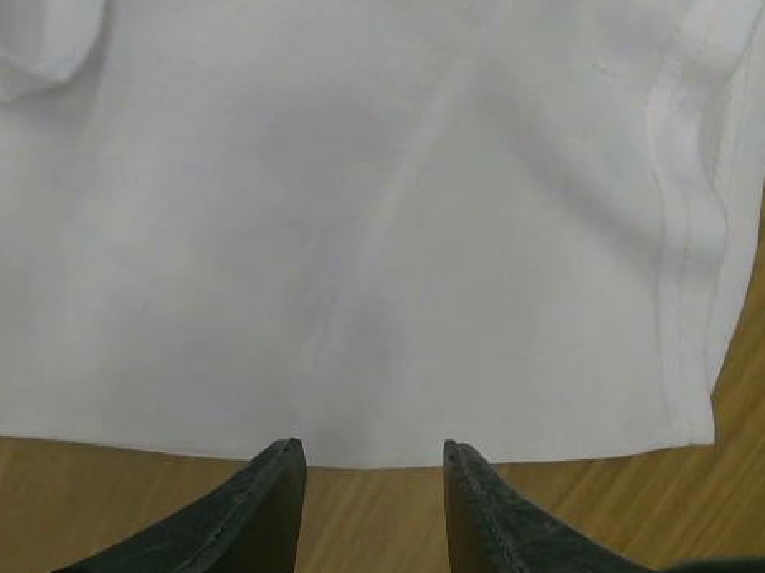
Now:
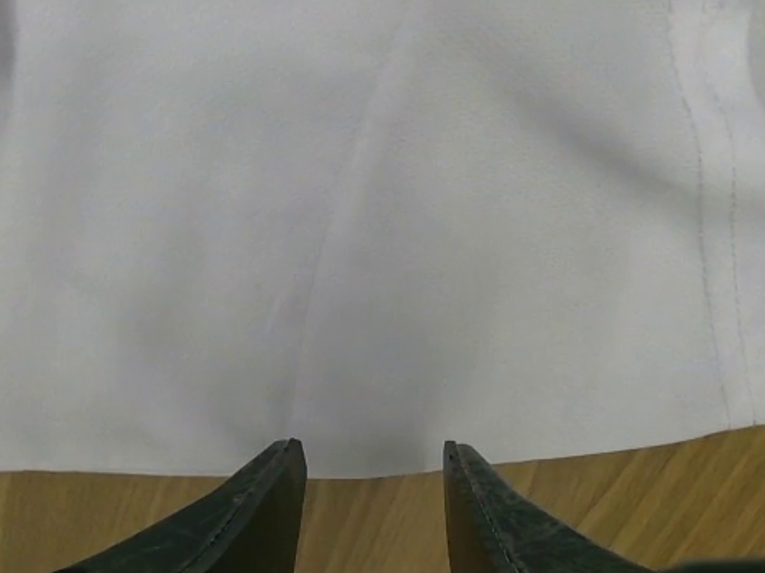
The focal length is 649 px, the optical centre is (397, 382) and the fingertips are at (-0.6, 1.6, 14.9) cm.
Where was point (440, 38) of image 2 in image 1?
[470, 98]
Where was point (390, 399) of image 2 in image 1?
[393, 397]
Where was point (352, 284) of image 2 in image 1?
[374, 293]
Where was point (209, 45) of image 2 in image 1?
[277, 76]
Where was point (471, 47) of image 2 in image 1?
[494, 108]
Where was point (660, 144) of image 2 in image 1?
[633, 205]
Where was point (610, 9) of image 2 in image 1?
[603, 95]
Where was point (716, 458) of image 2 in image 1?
[656, 474]
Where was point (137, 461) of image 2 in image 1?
[147, 441]
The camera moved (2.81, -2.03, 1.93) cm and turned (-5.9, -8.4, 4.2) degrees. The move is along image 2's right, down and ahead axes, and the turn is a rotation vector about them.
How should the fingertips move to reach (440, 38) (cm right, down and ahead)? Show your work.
In image 1: (470, 98)
Lens distortion: small
Without the rotation = (470, 98) rotated by (5.9, 8.4, -4.2) degrees = (550, -3)
Shift in x = 550 - 440 = 110 px
Pixels from centre = 550 - 397 = 153 px
Depth = (focal length * move right - pixels from centre * move ahead) / shift = (649 * 2.81 - 153 * 1.93) / 110 = (1823.69 - 295.29) / 110 = 1528.4 / 110 = 13.9 cm
Right of the camera = (x - centre x) * depth / focal length = (440 - 397) * 13.9 / 649 = 0.9 cm
Down from the camera = (y - centre y) * depth / focal length = (38 - 382) * 13.9 / 649 = -7.4 cm
Offset = (right, down, depth) - fingertips = (0.9, -7.4, 13.9) - (-0.6, 1.6, 14.9) = (1.5, -9.0, -1.0) cm
Would closing now pinch that exact spot? no
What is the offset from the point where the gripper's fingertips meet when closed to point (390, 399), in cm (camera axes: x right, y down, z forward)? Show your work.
In image 1: (393, 397)
Lens distortion: small
Without the rotation = (393, 397) rotated by (5.9, 8.4, -4.2) degrees = (488, 327)
Shift in x = 488 - 390 = 98 px
Pixels from centre = 488 - 397 = 91 px
Depth = (focal length * move right - pixels from centre * move ahead) / shift = (649 * 2.81 - 91 * 1.93) / 98 = (1823.69 - 175.63) / 98 = 1648.06 / 98 = 16.8 cm
Right of the camera = (x - centre x) * depth / focal length = (390 - 397) * 16.8 / 649 = -0.2 cm
Down from the camera = (y - centre y) * depth / focal length = (399 - 382) * 16.8 / 649 = 0.4 cm
Offset = (right, down, depth) - fingertips = (-0.2, 0.4, 16.8) - (-0.6, 1.6, 14.9) = (0.4, -1.2, 1.9) cm
Would closing now pinch that exact spot? no
